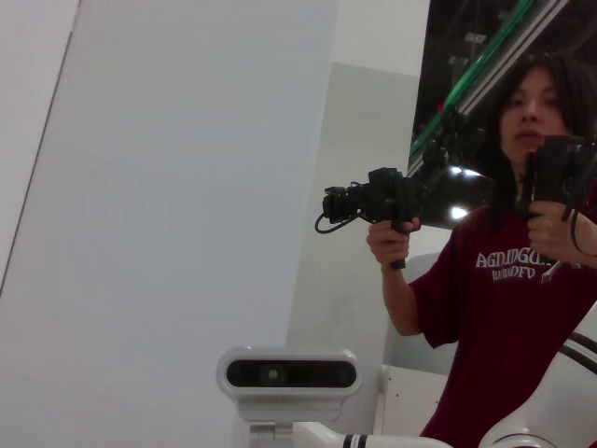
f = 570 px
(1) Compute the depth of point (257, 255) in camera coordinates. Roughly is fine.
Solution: Looks like 81cm.
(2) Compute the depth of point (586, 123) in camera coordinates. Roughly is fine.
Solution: Looks like 107cm.
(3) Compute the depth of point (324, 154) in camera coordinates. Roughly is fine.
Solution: Looks like 191cm.
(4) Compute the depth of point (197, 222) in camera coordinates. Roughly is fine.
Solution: Looks like 81cm.
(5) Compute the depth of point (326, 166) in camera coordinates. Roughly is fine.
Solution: Looks like 190cm.
